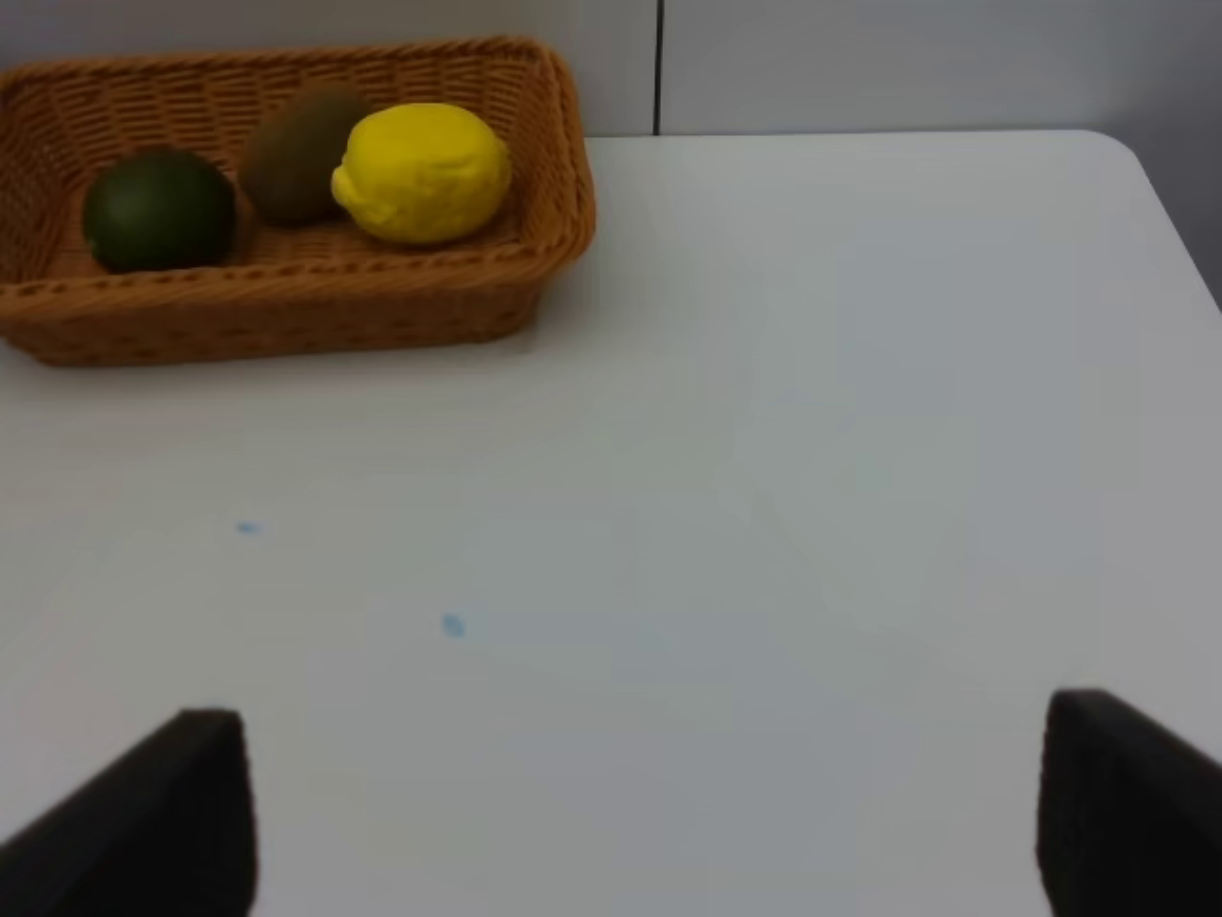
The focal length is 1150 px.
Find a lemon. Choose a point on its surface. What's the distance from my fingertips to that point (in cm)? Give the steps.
Where the fingertips would meet: at (652, 762), depth ≈ 12.0 cm
Lemon: at (422, 176), depth ≈ 54.0 cm
Forward = object depth − fingertip depth = 54.0 − 12.0 = 42.0 cm
Right of the fingertips ≈ -9.1 cm
Down from the fingertips ≈ -16.6 cm
Straight-line distance = √(forward² + right² + down²) = √(42.0² + (-9.1)² + (-16.6)²) = 46.1 cm
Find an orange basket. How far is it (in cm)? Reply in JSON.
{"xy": [319, 287], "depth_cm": 47.9}
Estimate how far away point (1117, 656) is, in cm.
43.4
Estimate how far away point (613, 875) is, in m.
0.378
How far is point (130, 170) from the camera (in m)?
0.517
